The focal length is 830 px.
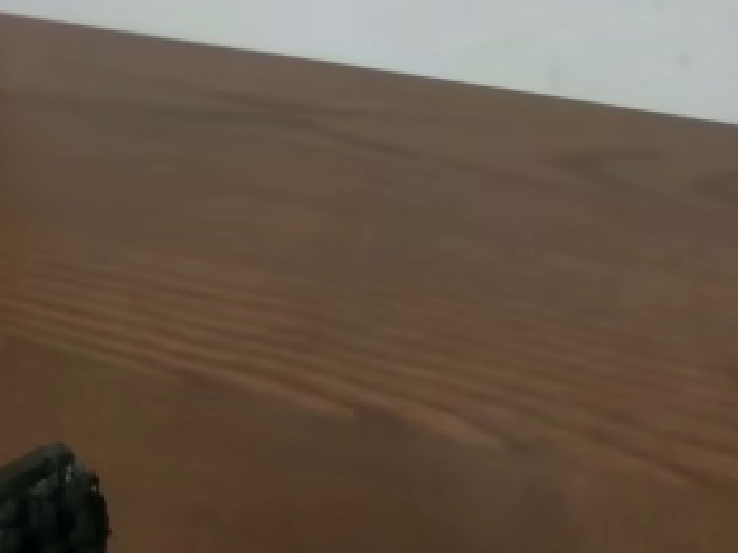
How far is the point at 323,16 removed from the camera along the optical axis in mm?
620

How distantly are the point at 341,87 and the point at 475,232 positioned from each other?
0.208 metres

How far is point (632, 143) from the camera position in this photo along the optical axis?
53.7 cm

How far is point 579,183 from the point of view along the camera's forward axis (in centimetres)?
49.0

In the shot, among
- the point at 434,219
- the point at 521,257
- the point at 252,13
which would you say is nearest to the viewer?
the point at 521,257

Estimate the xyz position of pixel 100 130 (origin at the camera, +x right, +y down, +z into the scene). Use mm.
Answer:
(-166, -92, 535)

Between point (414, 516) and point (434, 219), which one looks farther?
point (434, 219)

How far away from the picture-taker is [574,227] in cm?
44.9

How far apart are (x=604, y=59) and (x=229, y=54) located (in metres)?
0.287

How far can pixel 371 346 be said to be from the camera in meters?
0.369

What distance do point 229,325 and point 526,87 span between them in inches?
12.84

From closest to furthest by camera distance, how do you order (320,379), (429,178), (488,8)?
(320,379), (429,178), (488,8)

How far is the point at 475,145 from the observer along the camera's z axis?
0.528 m

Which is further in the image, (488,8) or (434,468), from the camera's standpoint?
(488,8)

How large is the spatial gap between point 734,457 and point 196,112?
39.8 centimetres

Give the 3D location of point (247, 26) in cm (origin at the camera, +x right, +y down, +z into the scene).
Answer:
(-9.3, -19.4, 64.5)

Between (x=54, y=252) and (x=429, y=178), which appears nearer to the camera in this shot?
(x=54, y=252)

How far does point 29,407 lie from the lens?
341 mm

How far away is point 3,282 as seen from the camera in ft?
1.329

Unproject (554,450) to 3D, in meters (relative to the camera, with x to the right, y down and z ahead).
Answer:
(0.072, 0.067, 0.318)

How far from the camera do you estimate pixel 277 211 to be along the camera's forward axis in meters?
0.461

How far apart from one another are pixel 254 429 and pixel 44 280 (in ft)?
0.472

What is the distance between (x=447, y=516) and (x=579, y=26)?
39.4 centimetres
